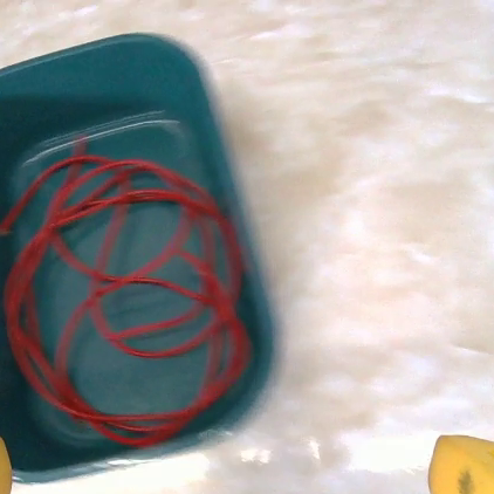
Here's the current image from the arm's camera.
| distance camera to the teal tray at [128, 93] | 13 inches |
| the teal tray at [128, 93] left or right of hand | left |
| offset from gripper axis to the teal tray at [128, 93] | left 2 inches / up 2 inches |
